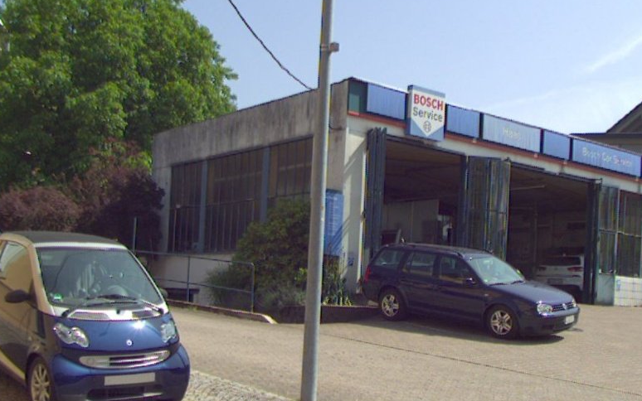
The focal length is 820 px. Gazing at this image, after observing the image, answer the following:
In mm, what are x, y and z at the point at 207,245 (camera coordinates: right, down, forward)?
(-3400, 1289, 24470)

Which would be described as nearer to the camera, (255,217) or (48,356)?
(48,356)

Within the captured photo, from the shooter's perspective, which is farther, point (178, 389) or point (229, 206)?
point (229, 206)

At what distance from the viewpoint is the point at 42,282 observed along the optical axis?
7.42 m

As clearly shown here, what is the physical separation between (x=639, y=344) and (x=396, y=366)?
589cm

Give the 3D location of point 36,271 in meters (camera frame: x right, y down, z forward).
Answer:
(-2.65, 0.63, 7.49)

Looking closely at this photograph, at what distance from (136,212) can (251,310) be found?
10.6 meters

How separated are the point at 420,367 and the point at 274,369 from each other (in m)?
2.19

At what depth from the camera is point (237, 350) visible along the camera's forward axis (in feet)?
37.7

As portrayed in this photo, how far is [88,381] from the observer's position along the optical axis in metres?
7.08

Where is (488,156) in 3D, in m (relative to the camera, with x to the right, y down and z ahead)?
(4.45, -1.10, 22.66)

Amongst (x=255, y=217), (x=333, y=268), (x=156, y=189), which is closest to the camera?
(x=333, y=268)

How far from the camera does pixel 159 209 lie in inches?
1061

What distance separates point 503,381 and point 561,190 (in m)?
21.2

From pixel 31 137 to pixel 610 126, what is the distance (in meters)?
33.0

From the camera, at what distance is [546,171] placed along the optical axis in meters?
29.4

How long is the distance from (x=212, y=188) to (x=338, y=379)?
15439mm

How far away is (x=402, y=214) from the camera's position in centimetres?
2478

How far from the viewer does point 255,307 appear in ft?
62.4

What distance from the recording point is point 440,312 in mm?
15765

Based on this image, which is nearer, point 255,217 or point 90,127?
point 255,217

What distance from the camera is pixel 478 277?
49.9 ft

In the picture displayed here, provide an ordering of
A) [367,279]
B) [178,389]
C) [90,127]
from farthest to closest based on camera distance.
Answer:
[90,127] > [367,279] > [178,389]
